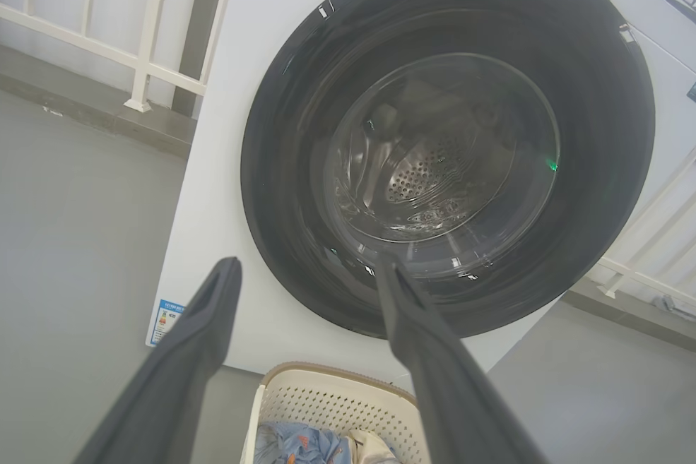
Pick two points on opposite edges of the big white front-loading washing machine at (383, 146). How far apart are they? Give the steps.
Actual size ≈ 52.7 cm
Endpoints: (203, 103), (633, 207)
Size in pixels = √((633 - 203)² + (207 - 103)²) = 442 px
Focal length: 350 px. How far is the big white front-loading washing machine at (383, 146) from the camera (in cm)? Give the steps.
Distance = focal length × actual size / size in pixels = 350 × 52.7 / 442 = 41.7 cm
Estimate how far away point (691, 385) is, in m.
1.37
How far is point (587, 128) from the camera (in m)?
0.38
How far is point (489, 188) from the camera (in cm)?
48.5
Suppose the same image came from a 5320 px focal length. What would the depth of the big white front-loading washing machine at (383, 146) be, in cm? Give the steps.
Distance = focal length × actual size / size in pixels = 5320 × 52.7 / 442 = 634.3 cm
